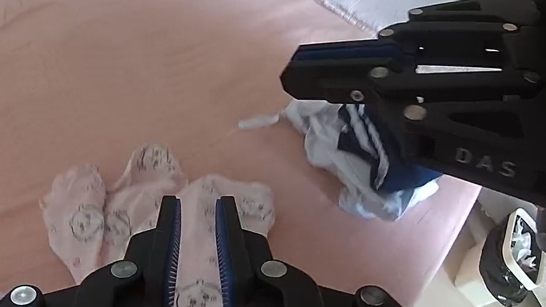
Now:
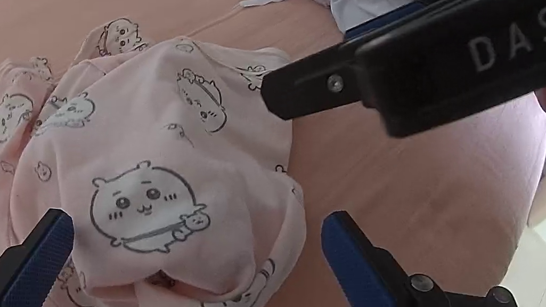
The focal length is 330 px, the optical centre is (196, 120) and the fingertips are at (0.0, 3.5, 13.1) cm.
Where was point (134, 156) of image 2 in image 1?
[192, 274]
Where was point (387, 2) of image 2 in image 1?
[344, 157]
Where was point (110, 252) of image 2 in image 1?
out of view
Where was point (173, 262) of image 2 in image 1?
out of view
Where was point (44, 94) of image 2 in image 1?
[103, 202]
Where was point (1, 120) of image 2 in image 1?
[79, 223]
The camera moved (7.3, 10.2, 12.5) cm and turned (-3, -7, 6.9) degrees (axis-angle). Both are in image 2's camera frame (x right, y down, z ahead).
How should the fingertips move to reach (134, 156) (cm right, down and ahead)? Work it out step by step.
Match in image 1: (192, 274)
Lens distortion: noticeable, but triangulation still works here
Corrected for the turn = (192, 274) rotated by (3, 7, -6.9) degrees = (249, 252)
Parallax in x = 249 - 134 = 115 px
Pixels from centre = 249 - 196 = 53 px
Depth = (focal length * move right - pixels from centre * move ahead) / parallax = (330 * 7.3 - 53 * 12.5) / 115 = (2409 - 662.5) / 115 = 1746.5 / 115 = 15.2 cm
Right of the camera = (x - centre x) * depth / focal length = (134 - 196) * 15.2 / 330 = -2.9 cm
Down from the camera = (y - centre y) * depth / focal length = (156 - 120) * 15.2 / 330 = 1.7 cm
From the fingertips = (right, down, depth) - fingertips = (-2.9, 1.7, 15.2) - (0.0, 3.5, 13.1) = (-2.9, -1.8, 2.1) cm
Between the fingers? no
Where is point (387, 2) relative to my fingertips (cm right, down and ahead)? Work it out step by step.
Match in image 1: (344, 157)
Lens distortion: too large to triangulate
Depth ~ 23.5 cm
Right of the camera ~ 16.3 cm
Down from the camera ~ -10.0 cm
From the fingertips = (right, down, depth) - fingertips = (16.3, -10.0, 23.5) - (0.0, 3.5, 13.1) = (16.3, -13.5, 10.4) cm
Between the fingers? no
